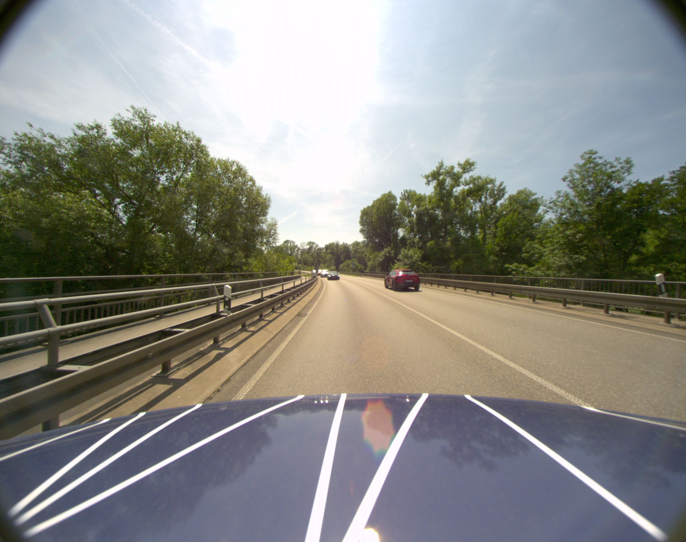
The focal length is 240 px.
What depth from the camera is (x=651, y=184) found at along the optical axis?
21.9 metres

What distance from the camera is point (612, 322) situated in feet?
22.5

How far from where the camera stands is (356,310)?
10182mm

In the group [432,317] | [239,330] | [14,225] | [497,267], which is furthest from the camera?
[497,267]

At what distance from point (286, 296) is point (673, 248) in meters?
25.9

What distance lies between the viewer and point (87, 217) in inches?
451

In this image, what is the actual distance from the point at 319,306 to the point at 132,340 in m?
6.91

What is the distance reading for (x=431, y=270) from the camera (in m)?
52.6

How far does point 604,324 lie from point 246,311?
31.3 feet

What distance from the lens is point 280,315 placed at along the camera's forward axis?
877 centimetres

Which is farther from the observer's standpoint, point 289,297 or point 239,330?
point 289,297

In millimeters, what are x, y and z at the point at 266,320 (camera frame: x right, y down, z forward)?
(-2551, 1527, 7925)

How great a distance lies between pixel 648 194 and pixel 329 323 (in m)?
31.1

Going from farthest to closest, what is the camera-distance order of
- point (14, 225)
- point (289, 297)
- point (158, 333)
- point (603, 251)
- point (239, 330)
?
point (603, 251) → point (14, 225) → point (289, 297) → point (158, 333) → point (239, 330)

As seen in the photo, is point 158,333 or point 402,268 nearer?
point 158,333

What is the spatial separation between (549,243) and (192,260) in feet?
104

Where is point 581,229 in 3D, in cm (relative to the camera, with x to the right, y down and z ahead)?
(2166, -405, 2197)

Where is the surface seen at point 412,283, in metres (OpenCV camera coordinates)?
(4.15, 0.60, 14.61)

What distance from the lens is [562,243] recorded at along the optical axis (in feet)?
68.0

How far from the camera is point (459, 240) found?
52.7m

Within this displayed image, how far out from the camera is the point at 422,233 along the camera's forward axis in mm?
59572

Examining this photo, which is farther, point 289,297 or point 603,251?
point 603,251

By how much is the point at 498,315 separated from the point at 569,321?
1818mm
